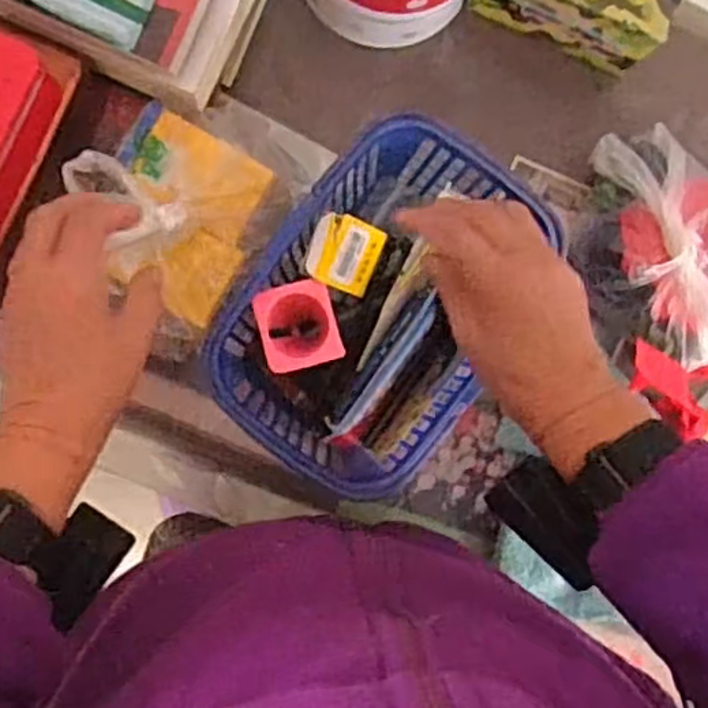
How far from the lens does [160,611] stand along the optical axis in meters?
0.402

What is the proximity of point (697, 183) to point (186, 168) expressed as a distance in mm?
365

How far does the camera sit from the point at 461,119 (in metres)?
0.655

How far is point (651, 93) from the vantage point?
0.654 meters

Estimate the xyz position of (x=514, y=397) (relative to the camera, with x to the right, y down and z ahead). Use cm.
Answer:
(8.2, 2.2, 42.4)

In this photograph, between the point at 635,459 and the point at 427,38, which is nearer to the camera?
the point at 635,459

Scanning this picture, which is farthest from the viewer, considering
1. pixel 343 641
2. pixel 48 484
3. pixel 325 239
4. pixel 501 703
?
pixel 325 239

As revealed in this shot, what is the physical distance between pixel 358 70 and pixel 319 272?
0.217m

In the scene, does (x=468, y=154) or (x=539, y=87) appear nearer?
(x=468, y=154)

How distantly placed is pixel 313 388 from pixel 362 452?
0.190 ft

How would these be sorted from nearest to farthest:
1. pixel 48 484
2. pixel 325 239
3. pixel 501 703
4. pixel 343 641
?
pixel 501 703 → pixel 343 641 → pixel 48 484 → pixel 325 239

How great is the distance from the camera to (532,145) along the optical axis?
2.148 feet

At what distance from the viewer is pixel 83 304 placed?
0.395 metres

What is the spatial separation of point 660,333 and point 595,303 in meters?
0.050

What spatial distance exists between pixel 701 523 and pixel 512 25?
1.319 feet

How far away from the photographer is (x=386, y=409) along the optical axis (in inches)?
23.32

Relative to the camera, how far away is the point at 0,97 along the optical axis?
18.61 inches

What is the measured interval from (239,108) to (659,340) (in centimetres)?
34.2

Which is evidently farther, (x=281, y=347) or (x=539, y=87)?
(x=539, y=87)

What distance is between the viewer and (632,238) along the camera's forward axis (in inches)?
23.38

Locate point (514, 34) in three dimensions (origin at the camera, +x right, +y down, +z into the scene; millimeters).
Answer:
(120, -238, 624)

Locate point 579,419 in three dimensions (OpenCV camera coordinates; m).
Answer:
(0.110, 0.032, 0.410)

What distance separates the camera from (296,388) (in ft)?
1.946
